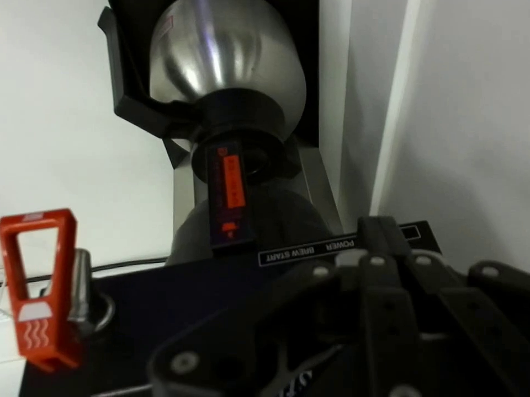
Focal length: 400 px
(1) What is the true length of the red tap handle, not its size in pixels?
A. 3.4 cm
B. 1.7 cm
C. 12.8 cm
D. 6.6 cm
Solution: D. 6.6 cm
